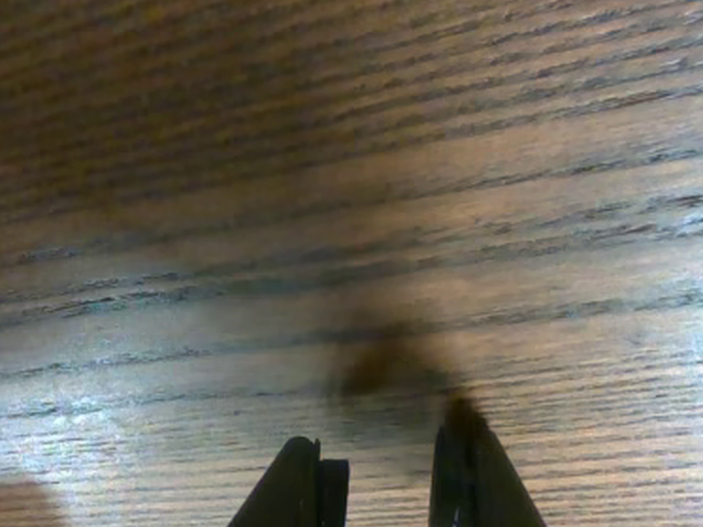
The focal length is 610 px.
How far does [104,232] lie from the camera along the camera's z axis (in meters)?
0.096

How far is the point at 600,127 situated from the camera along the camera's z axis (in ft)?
0.247

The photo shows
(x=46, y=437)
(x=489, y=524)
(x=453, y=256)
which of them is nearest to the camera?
(x=489, y=524)

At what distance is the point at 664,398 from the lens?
0.294ft

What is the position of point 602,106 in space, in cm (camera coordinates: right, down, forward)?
(3.1, -1.9, 7.5)

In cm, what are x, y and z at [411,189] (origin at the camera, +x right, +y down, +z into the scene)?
(0.8, -1.0, 8.5)

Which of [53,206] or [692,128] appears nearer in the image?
[692,128]

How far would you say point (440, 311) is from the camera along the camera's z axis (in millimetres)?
91

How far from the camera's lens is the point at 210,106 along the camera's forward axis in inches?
3.30

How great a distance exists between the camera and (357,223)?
0.088 m

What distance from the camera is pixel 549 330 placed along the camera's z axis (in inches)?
3.48

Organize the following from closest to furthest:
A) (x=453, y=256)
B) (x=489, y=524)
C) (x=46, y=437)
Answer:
(x=489, y=524), (x=453, y=256), (x=46, y=437)

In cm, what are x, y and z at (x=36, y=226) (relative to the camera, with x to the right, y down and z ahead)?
(-5.1, -0.6, 9.8)

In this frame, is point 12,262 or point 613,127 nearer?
point 613,127

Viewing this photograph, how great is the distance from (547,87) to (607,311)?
32 millimetres

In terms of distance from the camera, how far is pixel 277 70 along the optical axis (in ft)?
0.262

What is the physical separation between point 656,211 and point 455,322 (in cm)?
3.1

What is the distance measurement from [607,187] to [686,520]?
0.059 metres

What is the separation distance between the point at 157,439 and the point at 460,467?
2.39 inches

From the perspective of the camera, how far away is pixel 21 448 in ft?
0.397

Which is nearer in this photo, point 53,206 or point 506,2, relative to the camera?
point 506,2

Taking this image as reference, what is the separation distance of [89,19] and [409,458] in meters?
0.083

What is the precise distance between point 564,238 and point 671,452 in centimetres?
4.0
